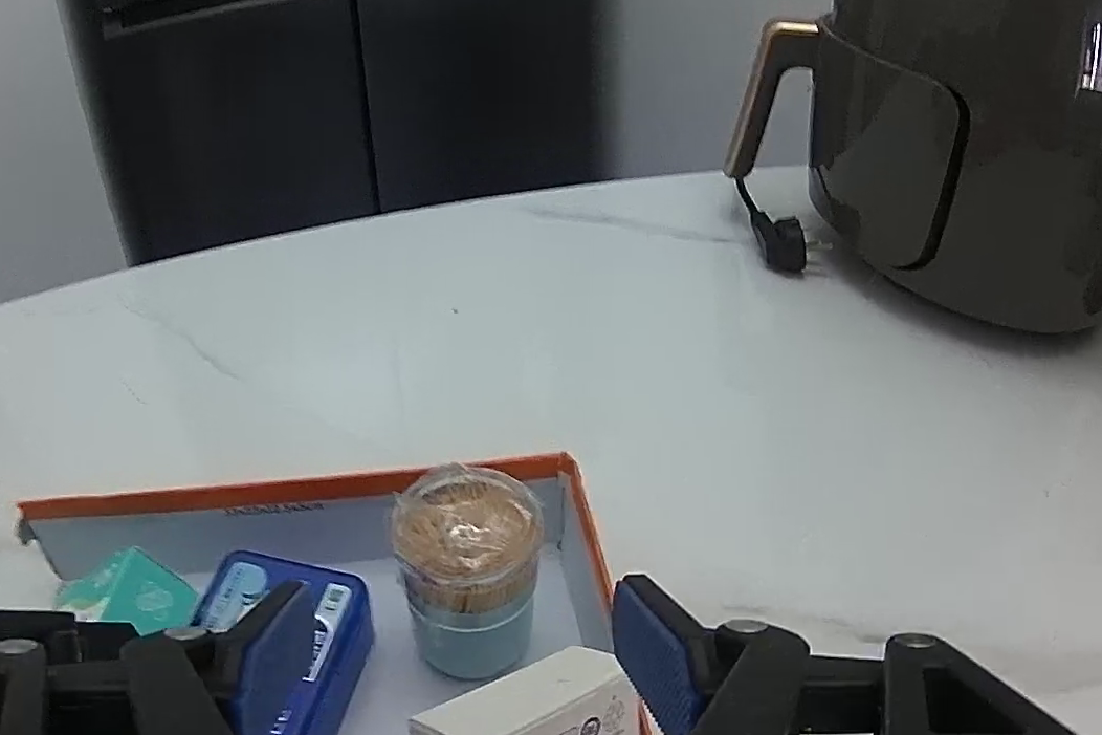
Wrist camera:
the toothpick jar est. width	0.043 m
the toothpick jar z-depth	0.235 m
